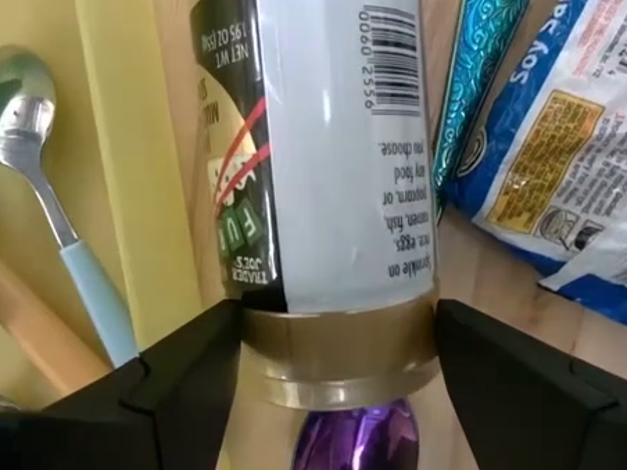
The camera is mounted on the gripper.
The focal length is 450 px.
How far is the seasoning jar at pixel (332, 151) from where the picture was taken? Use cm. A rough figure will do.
~9 cm

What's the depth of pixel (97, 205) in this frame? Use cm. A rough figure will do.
~15 cm

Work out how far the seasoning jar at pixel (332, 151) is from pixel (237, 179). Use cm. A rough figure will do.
~2 cm

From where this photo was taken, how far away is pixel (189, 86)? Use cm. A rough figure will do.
~15 cm

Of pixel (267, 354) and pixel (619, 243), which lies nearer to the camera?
pixel (267, 354)

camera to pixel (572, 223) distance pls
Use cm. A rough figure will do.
~13 cm

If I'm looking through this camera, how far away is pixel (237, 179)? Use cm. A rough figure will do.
~10 cm

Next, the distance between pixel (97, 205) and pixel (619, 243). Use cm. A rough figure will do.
~16 cm

